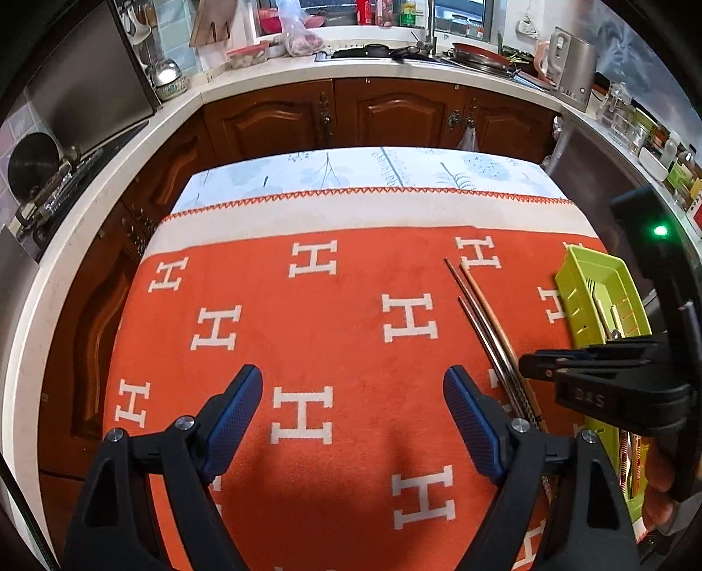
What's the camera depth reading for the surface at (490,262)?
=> 26.0 cm
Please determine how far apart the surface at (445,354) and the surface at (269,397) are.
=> 14.6 cm
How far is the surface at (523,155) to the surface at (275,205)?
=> 86.7 cm
